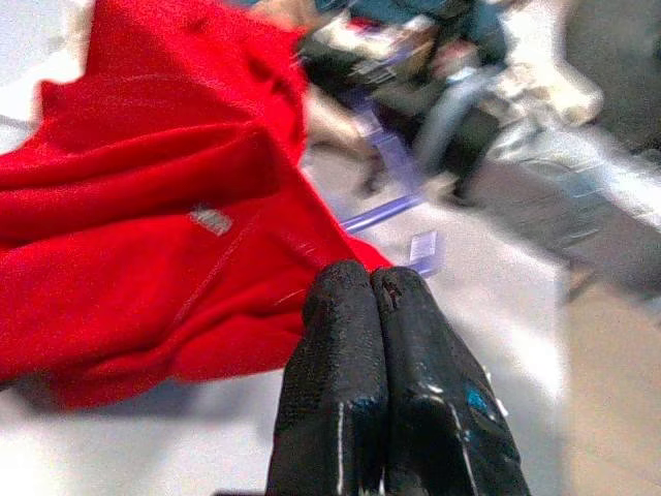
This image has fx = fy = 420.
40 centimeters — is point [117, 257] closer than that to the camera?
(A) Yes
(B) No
(A)
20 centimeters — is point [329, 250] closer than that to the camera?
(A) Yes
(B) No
(A)
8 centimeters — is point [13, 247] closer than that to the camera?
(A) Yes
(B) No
(B)
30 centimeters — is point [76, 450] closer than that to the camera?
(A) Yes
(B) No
(A)
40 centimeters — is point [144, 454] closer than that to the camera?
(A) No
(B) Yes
(B)
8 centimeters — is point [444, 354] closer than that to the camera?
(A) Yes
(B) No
(A)
